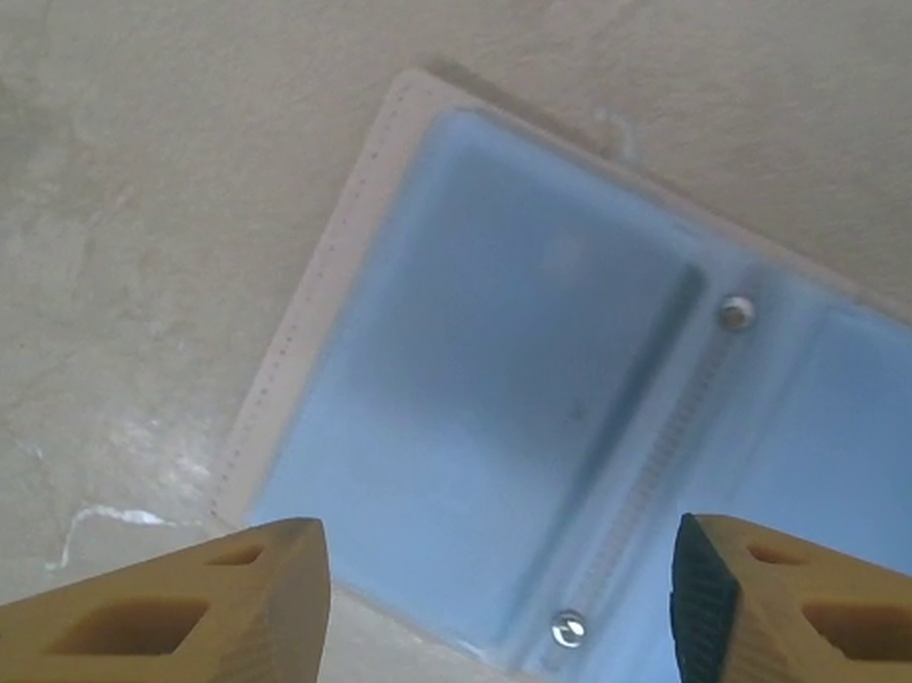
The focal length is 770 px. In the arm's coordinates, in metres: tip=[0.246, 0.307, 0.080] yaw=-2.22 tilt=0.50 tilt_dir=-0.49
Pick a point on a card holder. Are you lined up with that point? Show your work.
Card holder: pixel (662, 417)
Spot straight below the gripper: (535, 450)
Error right in the image ≈ 0.026 m
Error up in the image ≈ 0.007 m
Image right, in the arm's axes = (cos(yaw), sin(yaw)) = (cos(-2.22), sin(-2.22)) = (-0.605, -0.797)
Image up, in the arm's axes = (-sin(yaw), cos(yaw)) = (0.797, -0.605)
Move = error right * image right + error up * image up = 0.026 * (-0.605, -0.797) + 0.007 * (0.797, -0.605) = (-0.010, -0.025) m
Target = tip + move = (0.246, 0.307) + (-0.010, -0.025) = (0.236, 0.282) m
Length of the move = sqrt((-0.010)^2 + (-0.025)^2) = 0.027 m
Lined up (within 0.02 m)? 0.027 >= 0.02, so no
